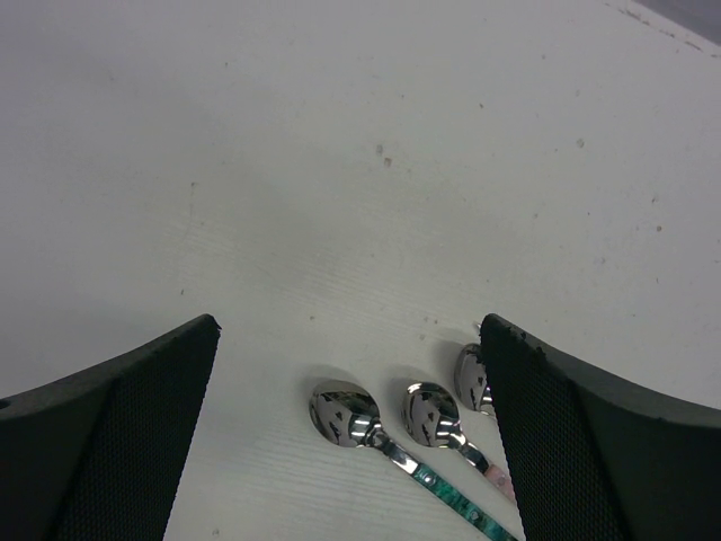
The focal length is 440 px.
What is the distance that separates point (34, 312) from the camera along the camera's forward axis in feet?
0.902

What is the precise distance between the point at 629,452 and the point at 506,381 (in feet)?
0.197

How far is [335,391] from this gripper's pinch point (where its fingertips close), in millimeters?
152

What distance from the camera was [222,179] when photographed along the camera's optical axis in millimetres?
310

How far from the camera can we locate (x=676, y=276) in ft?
1.306

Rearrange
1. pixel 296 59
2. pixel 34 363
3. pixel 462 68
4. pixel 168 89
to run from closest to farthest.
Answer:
pixel 34 363 < pixel 168 89 < pixel 296 59 < pixel 462 68

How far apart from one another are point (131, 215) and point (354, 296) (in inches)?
6.40

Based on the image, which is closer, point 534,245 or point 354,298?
point 354,298

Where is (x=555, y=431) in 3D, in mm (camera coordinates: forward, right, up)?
(88, 38, -32)

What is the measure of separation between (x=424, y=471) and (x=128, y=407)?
0.263m

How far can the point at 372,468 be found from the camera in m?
0.316

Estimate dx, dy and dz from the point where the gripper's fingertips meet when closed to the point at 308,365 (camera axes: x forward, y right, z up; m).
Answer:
(0.164, -0.034, -0.041)

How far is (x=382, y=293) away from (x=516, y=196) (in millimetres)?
143

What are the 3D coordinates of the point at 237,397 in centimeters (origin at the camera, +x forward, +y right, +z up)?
(29.9, -8.9, -8.4)

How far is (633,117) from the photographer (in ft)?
1.322

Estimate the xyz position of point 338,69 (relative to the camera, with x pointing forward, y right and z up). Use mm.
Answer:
(338, -23, 158)

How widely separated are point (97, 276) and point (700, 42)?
57.5 centimetres

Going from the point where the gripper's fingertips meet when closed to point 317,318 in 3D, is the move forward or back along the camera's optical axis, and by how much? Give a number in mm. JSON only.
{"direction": "forward", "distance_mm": 169}

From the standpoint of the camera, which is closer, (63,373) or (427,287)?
(63,373)

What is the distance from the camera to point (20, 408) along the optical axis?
0.256 ft

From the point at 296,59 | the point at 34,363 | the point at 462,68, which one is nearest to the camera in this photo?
the point at 34,363

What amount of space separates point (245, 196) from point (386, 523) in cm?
25.6

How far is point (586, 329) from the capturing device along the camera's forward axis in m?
0.370

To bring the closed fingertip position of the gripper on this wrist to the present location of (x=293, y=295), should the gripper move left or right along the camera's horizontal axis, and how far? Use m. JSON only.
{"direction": "left", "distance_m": 0.045}

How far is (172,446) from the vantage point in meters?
0.119

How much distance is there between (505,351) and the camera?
12.2cm

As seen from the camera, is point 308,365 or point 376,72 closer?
point 308,365
